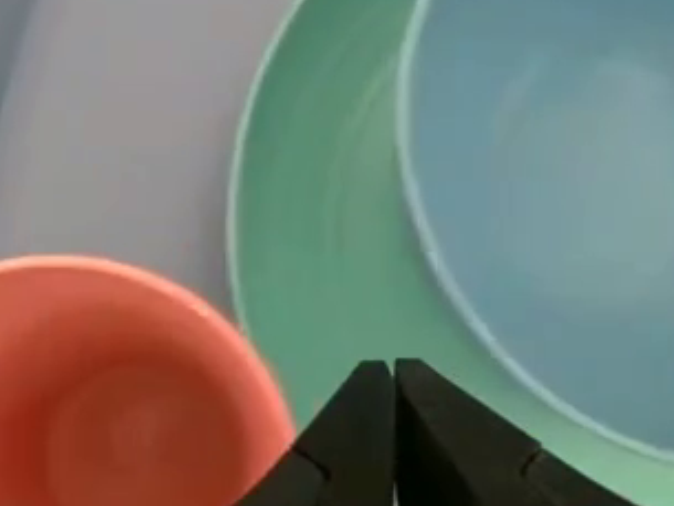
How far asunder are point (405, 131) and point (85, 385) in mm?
118

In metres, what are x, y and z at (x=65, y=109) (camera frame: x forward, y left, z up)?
(0.227, 0.087, 0.046)

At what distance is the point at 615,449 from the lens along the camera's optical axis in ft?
0.73

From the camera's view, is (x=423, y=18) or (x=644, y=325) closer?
(x=423, y=18)

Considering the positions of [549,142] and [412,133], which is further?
[549,142]

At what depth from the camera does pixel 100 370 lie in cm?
20.1

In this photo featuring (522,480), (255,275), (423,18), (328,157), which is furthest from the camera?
(328,157)

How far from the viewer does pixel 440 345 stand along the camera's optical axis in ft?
0.74

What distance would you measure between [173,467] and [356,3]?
0.15 m

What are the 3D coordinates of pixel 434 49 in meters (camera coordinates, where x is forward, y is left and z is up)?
(0.180, -0.024, 0.051)

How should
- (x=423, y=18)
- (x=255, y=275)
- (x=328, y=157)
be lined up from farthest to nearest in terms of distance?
(x=328, y=157) > (x=255, y=275) > (x=423, y=18)

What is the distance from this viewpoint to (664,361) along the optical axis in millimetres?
224

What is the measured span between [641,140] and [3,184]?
8.27 inches

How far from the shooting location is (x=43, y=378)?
0.18m

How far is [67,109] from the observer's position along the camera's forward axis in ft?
0.74

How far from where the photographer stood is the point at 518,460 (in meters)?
0.07

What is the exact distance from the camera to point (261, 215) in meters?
0.20

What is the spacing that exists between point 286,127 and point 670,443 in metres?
0.13

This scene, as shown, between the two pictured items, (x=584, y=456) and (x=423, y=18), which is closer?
(x=423, y=18)

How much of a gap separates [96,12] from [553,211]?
0.542 feet

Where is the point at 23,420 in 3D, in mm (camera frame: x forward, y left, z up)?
(180, 80, -43)

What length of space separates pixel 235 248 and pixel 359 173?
0.05 meters

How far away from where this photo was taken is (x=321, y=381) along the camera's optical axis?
0.21 meters
